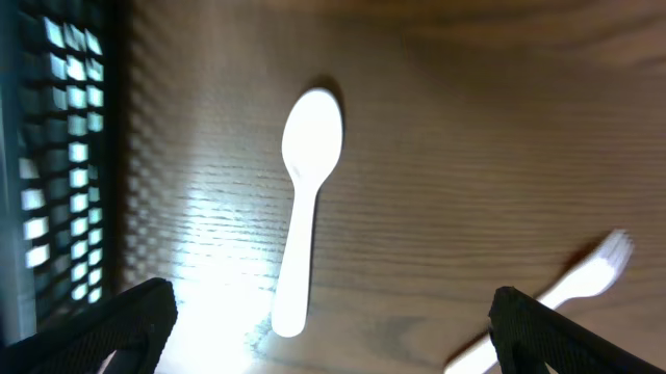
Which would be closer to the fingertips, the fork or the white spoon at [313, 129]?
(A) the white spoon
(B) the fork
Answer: (A)
